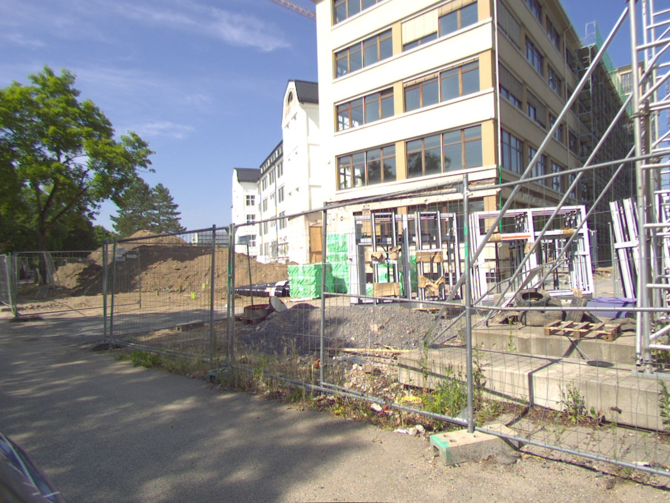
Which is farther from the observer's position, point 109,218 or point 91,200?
point 109,218

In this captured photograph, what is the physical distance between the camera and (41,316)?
1388 centimetres

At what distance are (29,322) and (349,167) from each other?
21665mm

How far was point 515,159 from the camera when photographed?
101 ft

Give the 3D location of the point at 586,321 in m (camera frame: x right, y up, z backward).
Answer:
(3.46, -0.93, -5.64)

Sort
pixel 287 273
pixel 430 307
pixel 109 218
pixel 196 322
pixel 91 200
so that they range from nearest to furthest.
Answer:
pixel 430 307 → pixel 196 322 → pixel 287 273 → pixel 91 200 → pixel 109 218

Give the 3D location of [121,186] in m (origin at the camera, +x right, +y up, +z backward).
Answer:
(-11.46, 3.38, -22.86)

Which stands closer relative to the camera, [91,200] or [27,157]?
[91,200]

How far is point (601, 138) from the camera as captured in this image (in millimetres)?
5286

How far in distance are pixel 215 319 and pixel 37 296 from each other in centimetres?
1333

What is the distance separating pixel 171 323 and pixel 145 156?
1582 cm

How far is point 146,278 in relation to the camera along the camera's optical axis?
21.9 m

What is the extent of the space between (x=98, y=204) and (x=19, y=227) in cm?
4651

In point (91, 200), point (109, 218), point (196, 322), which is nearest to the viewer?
point (196, 322)

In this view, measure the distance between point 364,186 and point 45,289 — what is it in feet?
75.4

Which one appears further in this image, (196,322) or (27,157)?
(27,157)

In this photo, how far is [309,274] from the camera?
646 inches

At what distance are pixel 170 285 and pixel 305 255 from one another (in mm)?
22129

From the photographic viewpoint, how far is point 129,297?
18683 millimetres

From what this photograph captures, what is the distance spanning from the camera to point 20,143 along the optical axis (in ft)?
77.3

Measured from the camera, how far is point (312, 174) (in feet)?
142

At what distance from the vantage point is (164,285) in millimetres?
21526

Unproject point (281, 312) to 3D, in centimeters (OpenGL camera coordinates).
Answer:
(-114, -127, -899)
